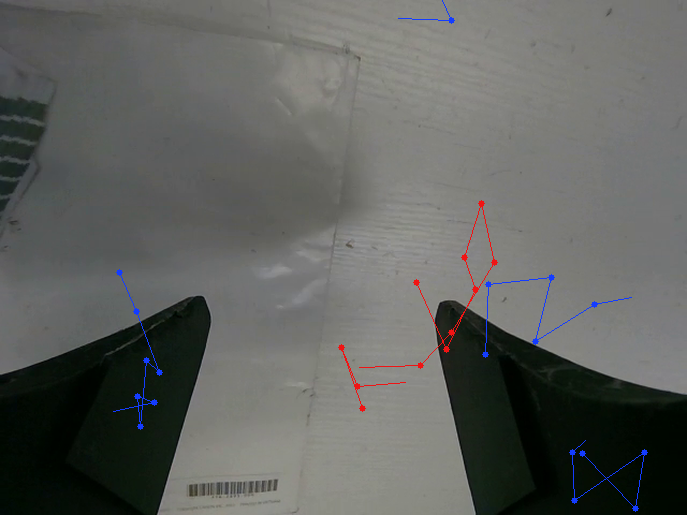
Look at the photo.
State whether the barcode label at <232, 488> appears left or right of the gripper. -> Left
